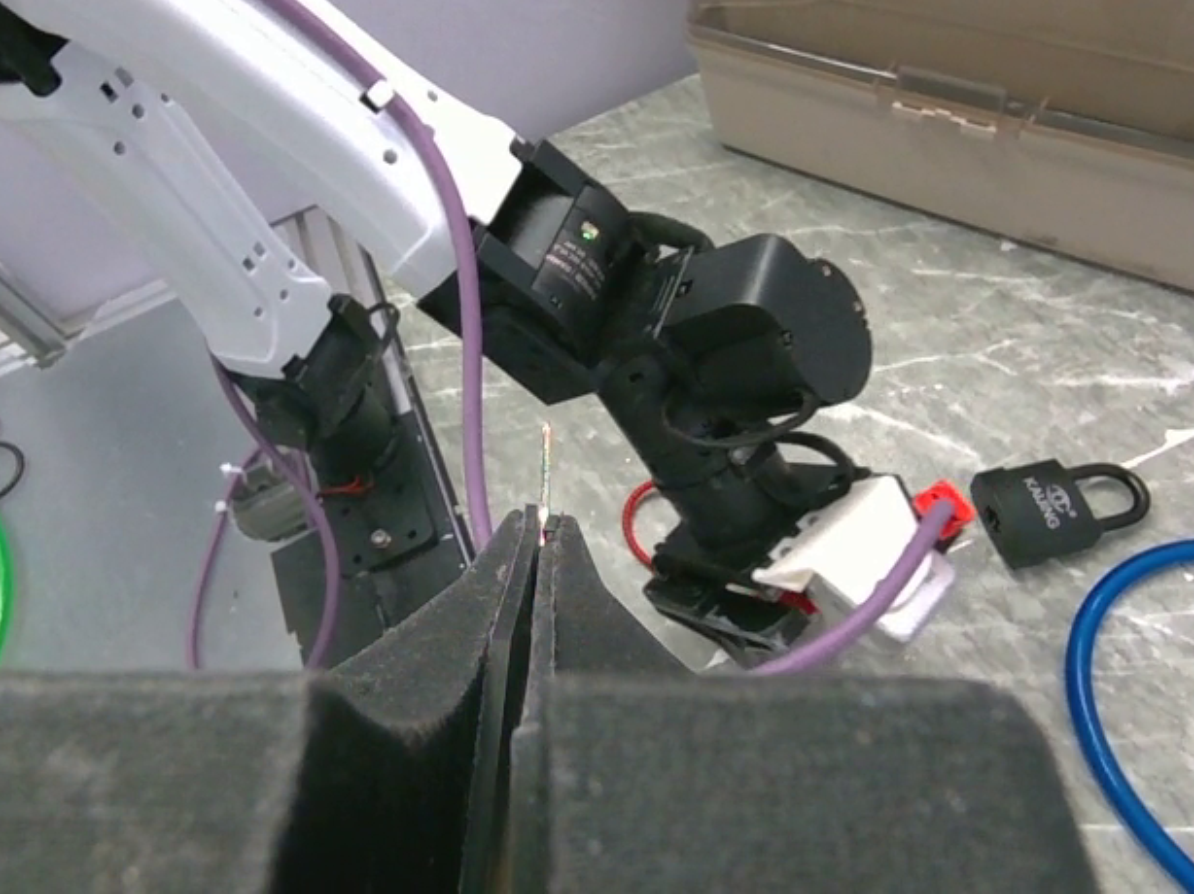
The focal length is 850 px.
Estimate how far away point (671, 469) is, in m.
0.37
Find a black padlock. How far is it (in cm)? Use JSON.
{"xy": [1035, 515], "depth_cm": 46.6}
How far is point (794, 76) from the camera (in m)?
0.60
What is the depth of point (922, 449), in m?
0.53
